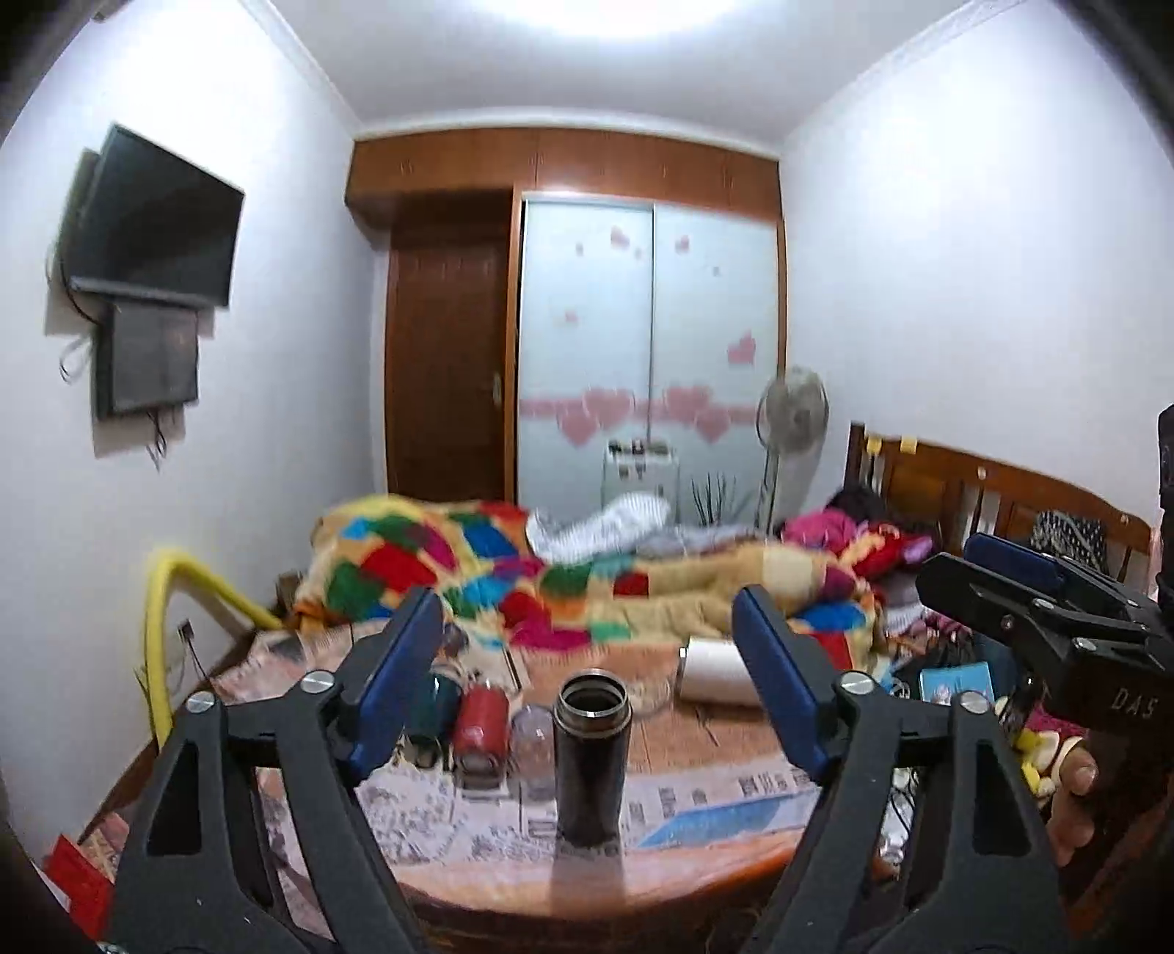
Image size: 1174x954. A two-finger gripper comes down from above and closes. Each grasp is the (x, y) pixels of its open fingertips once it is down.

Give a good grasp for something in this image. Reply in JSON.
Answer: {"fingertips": [[540, 719], [643, 721]]}

